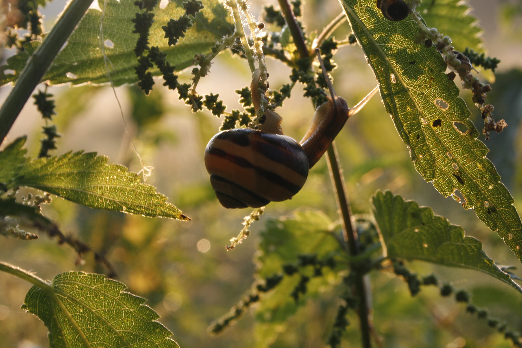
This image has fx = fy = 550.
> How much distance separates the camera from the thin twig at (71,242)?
13.8 cm
